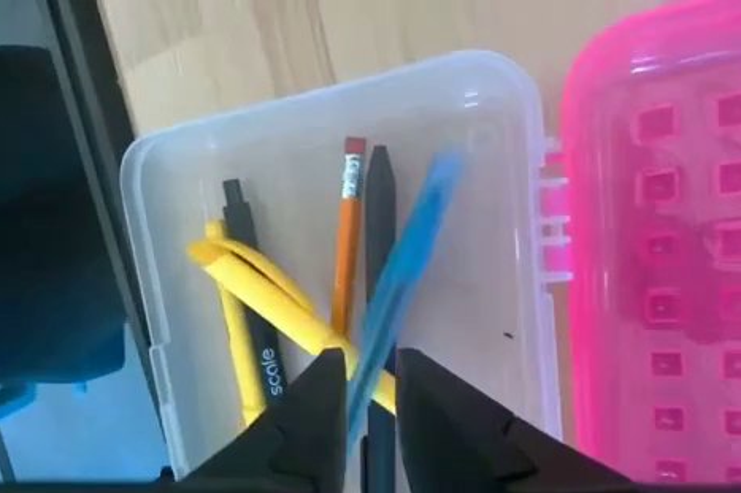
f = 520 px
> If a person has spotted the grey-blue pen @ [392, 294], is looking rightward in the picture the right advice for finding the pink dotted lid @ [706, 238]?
yes
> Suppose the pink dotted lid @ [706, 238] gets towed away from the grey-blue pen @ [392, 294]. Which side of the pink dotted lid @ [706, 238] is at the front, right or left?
right
